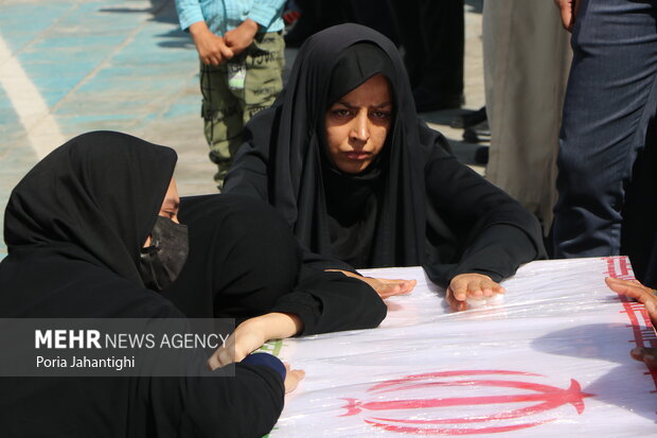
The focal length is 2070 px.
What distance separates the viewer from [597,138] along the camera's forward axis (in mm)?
5968

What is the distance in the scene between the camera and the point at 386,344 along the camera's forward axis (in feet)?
13.6

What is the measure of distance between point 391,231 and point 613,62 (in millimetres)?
801

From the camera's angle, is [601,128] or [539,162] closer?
[601,128]

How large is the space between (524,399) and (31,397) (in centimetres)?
86

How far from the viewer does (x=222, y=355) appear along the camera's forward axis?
3.84 metres

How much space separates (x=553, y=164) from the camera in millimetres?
8702

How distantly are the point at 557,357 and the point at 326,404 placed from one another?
0.49 m

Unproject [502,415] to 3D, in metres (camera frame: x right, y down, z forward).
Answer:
(0.30, 0.34, 3.58)

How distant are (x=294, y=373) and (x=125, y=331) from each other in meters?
0.47

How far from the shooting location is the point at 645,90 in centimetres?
592

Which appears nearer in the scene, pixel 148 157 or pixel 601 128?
pixel 148 157

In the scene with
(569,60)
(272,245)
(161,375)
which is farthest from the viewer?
(569,60)

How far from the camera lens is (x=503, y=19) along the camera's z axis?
879 cm

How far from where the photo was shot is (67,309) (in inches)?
140

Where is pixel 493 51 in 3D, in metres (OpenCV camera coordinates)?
(0.73, -0.75, 9.21)

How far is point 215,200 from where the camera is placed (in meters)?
4.50

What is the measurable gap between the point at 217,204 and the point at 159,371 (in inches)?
43.2

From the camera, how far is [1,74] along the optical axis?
597 inches

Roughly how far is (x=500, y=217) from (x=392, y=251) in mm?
544

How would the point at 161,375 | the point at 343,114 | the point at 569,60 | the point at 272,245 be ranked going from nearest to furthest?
the point at 161,375
the point at 272,245
the point at 343,114
the point at 569,60

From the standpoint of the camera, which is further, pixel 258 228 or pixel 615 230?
pixel 615 230

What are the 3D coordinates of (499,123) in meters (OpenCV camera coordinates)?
(0.74, -0.41, 8.98)
